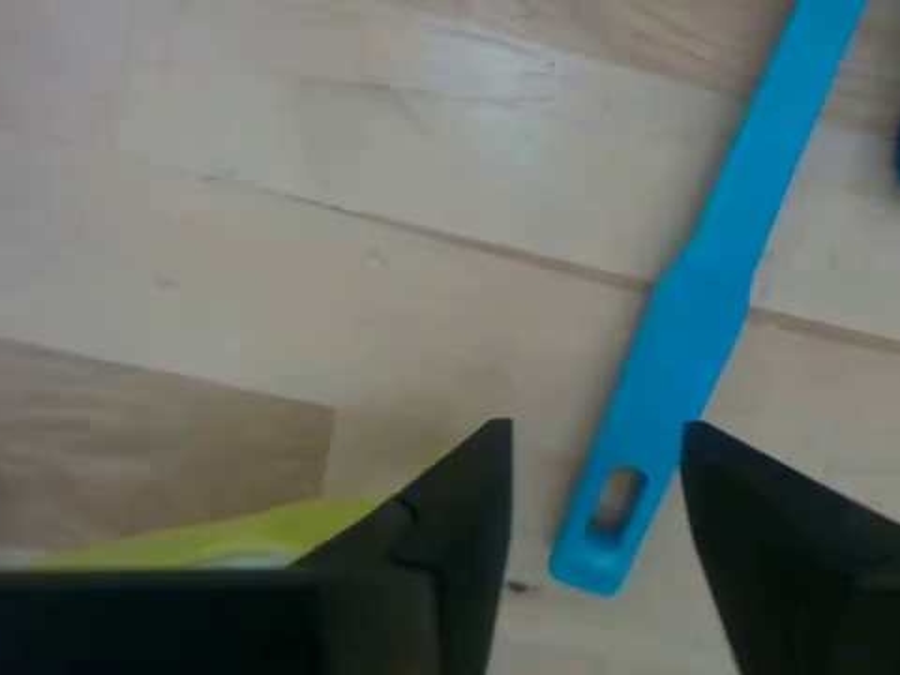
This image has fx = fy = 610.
If this photo were rotated 90 degrees counterclockwise, would the blue brush at <692, 357> end up nearer the top or bottom?
=> top
If air were blown at the blue brush at <692, 357> from the outside inward toward the photo's middle, which way would the blue brush at <692, 357> be pushed, right or left?
=> left
